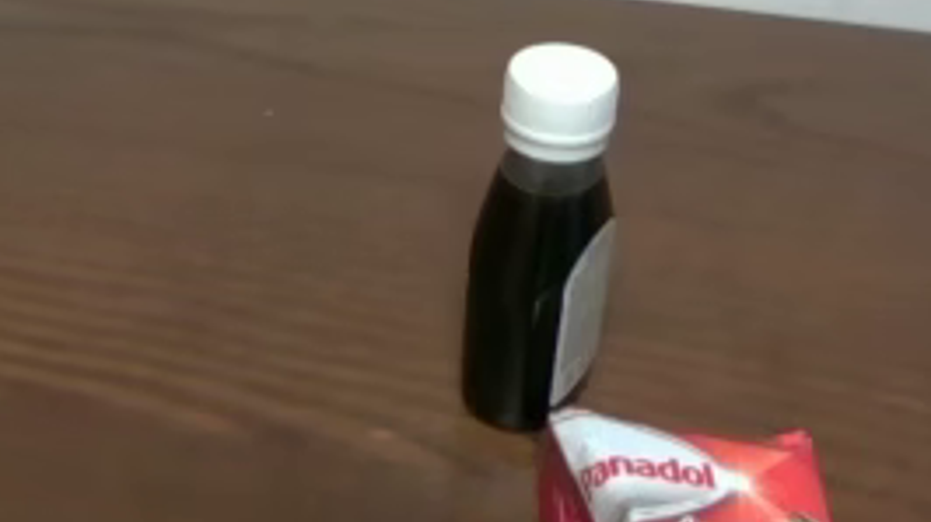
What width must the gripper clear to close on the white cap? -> About 2.8 cm
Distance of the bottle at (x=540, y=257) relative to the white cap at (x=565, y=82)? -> About 5.0 cm
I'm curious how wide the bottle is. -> About 3.7 cm
